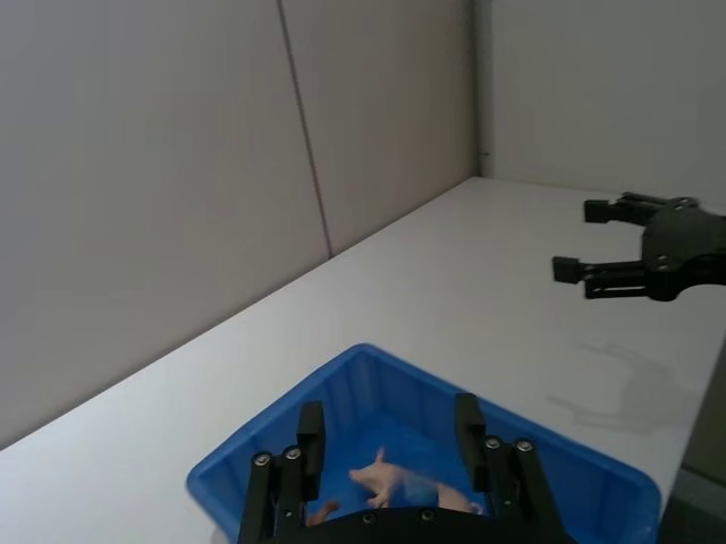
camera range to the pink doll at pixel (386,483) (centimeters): 31.1
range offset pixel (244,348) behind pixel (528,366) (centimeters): 8.5
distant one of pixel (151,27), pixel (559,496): pixel (151,27)
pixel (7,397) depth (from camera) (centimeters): 43.7
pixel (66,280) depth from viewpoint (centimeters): 45.2
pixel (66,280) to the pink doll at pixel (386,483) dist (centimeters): 37.5
